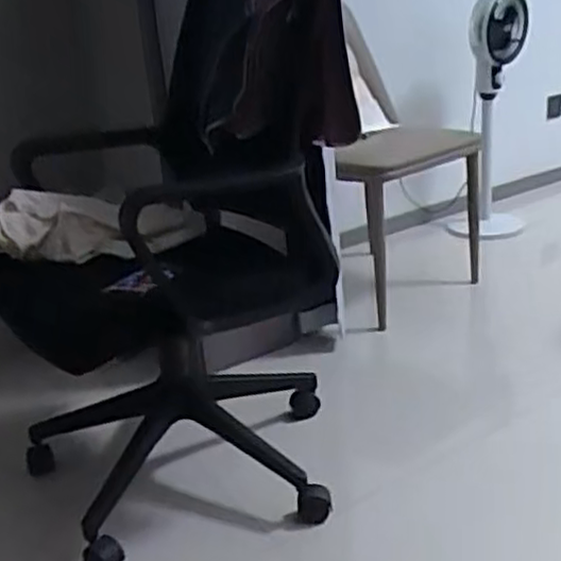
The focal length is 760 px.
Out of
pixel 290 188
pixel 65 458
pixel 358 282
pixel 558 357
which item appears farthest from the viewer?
pixel 358 282

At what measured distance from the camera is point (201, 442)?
1.44 metres

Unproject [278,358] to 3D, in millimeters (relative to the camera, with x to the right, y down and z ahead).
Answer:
(-4, 186, 1814)

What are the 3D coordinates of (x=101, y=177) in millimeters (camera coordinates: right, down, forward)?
(-361, -207, 1554)

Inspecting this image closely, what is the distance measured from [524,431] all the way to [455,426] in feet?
0.74

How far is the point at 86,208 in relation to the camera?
50.80 inches

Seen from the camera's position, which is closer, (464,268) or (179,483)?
(179,483)

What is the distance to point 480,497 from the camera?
2.05 m

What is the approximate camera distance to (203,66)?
1.33 m

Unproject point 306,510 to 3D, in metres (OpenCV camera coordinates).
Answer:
(0.044, 0.387, 1.279)

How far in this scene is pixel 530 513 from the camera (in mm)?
1970

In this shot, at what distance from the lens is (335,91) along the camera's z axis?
3.771ft

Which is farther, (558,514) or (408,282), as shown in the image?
(408,282)

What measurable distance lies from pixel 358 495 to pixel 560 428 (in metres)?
0.59

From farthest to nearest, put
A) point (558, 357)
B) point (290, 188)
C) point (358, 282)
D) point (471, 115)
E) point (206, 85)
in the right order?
point (471, 115), point (358, 282), point (558, 357), point (206, 85), point (290, 188)

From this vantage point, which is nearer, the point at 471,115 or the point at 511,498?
the point at 511,498

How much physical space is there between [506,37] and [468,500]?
4.252ft

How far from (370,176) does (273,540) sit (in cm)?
83.1

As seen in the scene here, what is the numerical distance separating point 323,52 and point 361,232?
50.21 inches

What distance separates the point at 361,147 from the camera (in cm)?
187.6

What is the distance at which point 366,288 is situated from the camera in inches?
83.48

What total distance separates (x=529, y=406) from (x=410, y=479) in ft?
1.28

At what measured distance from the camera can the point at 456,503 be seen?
81.06 inches
